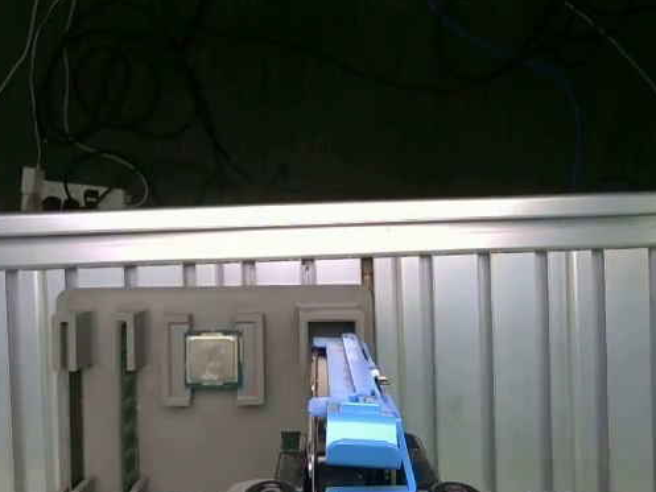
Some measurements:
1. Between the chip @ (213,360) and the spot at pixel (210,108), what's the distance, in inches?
roughly 37.3 inches
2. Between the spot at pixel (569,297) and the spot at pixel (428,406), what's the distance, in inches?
roughly 4.8 inches
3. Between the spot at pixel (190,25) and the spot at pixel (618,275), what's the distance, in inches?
roughly 43.0 inches
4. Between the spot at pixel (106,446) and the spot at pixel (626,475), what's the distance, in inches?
roughly 14.0 inches
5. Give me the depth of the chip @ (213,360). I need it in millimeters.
roughly 329 millimeters
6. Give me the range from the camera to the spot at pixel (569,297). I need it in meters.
roughly 0.359 meters
